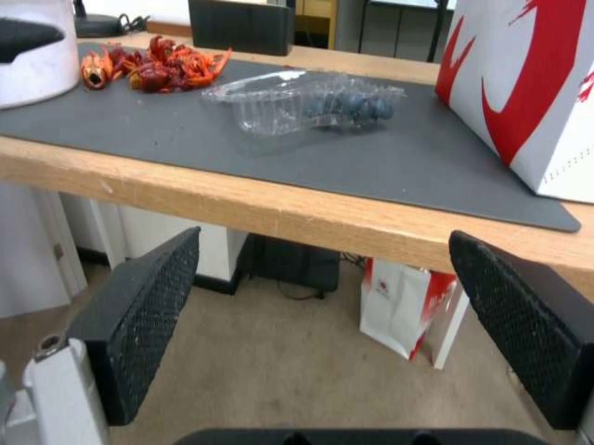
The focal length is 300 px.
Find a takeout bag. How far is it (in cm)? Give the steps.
Position in the image: (403, 295)
Opposite edges: (361, 302), (433, 317)
Apparent size = sqrt((433 - 361)^2 + (317 - 302)^2) = 74 px
Actual size ≈ 26.1 cm
Distance = focal length * actual size / apparent size = 300 * 26.1 / 74 = 105.8 cm
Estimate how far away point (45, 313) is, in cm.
118.3
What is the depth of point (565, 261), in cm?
22.3
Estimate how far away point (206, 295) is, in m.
1.31
